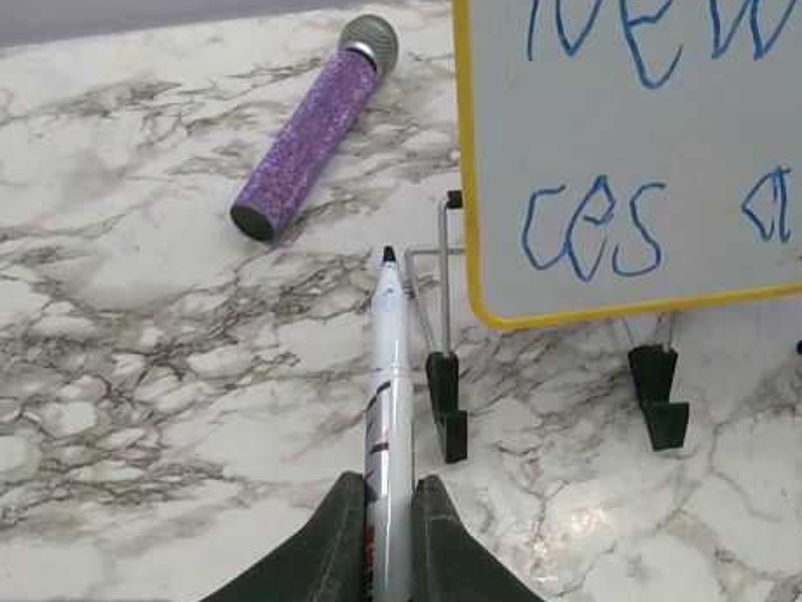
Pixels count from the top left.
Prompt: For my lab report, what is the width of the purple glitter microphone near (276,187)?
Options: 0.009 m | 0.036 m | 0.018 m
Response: 0.036 m

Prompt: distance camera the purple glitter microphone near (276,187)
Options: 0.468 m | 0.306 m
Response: 0.468 m

